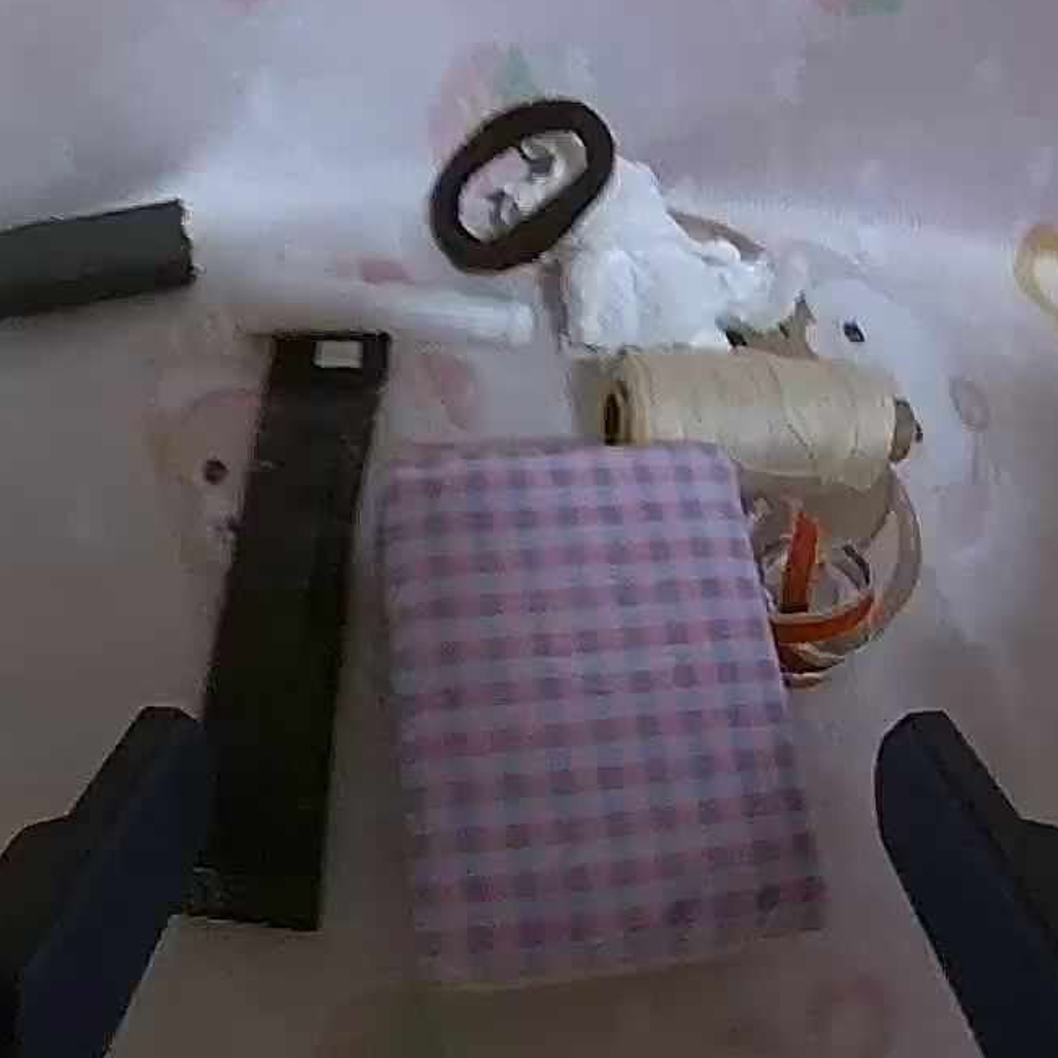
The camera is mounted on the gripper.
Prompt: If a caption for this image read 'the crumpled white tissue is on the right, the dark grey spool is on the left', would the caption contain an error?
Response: no

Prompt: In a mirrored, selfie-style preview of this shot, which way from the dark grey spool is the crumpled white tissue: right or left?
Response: left

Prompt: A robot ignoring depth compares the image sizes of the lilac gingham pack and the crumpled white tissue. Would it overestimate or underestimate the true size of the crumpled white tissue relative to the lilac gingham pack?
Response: underestimate

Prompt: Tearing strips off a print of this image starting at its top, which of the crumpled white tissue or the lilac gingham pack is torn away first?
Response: the crumpled white tissue

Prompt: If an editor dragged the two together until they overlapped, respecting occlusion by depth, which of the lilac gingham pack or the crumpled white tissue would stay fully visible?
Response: the lilac gingham pack

